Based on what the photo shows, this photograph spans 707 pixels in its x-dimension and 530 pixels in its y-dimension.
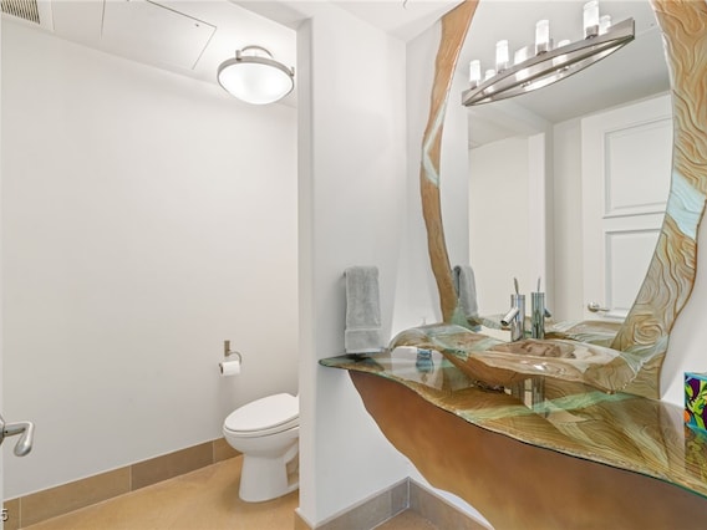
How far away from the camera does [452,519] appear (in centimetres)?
165

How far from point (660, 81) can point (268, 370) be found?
8.06ft

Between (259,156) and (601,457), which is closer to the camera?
(601,457)

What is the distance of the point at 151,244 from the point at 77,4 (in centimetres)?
119

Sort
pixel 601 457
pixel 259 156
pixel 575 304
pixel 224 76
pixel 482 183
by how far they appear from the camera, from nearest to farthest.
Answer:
pixel 601 457 < pixel 575 304 < pixel 482 183 < pixel 224 76 < pixel 259 156

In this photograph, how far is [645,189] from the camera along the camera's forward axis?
1.08 metres

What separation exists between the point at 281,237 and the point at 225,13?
140 centimetres

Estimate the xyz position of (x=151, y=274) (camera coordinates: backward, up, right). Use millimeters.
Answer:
(-2057, -56, -1219)

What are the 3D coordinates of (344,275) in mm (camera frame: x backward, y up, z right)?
(-1589, -47, -45)

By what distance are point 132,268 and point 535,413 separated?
82.3 inches

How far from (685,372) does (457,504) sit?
111cm

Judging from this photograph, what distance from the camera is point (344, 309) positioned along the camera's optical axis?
159cm

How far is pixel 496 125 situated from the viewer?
4.87 feet

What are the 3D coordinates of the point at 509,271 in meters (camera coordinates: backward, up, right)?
(-1.48, -0.03, 0.64)

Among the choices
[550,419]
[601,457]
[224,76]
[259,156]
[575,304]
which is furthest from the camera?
[259,156]

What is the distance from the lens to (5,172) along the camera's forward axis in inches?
64.1

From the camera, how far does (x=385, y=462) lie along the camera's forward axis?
5.77 feet

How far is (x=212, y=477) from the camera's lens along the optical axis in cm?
209

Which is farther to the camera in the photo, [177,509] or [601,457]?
[177,509]

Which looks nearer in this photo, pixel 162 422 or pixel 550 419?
pixel 550 419

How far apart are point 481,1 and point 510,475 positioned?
69.2 inches

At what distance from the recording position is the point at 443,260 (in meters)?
1.69

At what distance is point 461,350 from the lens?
135 cm
